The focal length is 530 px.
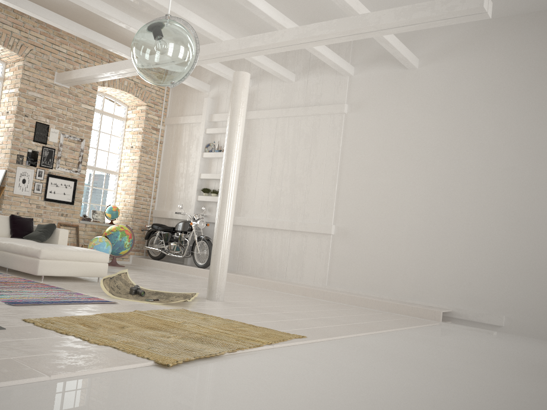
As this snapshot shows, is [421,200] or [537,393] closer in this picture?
[537,393]

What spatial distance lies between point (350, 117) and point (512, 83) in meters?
2.59

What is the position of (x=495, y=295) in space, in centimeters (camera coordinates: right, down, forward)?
(322, 133, 837)

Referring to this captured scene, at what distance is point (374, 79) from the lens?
32.2 feet

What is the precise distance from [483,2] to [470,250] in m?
4.07

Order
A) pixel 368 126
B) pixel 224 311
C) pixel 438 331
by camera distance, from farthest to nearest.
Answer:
pixel 368 126, pixel 438 331, pixel 224 311

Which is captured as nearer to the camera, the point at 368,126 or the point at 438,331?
the point at 438,331

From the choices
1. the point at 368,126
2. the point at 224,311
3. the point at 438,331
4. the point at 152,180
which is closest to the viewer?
the point at 224,311

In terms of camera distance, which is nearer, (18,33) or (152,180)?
(18,33)

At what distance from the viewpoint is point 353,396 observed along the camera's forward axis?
10.8 feet

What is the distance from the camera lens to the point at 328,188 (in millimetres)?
10016

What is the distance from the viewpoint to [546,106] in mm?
8351

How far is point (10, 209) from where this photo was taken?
30.3ft

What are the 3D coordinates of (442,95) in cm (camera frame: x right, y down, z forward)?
(273, -179, 916)

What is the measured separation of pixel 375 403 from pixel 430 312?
209 inches

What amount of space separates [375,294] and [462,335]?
7.28ft

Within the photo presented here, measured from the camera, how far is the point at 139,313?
502cm

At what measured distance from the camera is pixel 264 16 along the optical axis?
7717 millimetres

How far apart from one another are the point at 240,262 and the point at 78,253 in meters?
4.47

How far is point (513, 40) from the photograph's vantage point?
8699 mm

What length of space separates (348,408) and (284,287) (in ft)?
21.6

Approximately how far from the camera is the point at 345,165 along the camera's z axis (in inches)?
390

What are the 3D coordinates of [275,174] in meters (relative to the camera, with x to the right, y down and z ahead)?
(0.02, -0.62, 10.69)
